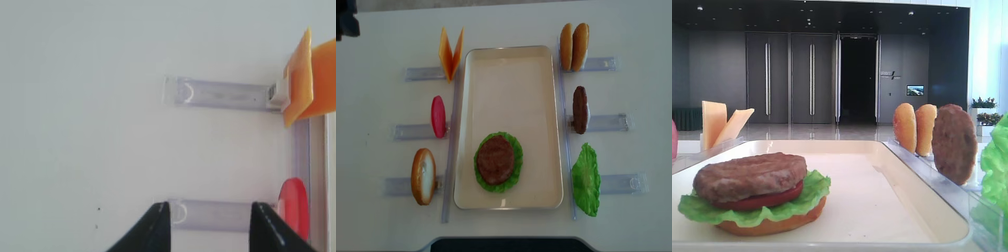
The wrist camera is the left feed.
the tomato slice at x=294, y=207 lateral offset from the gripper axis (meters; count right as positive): +0.085
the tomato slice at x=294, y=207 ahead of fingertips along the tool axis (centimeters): 16.7
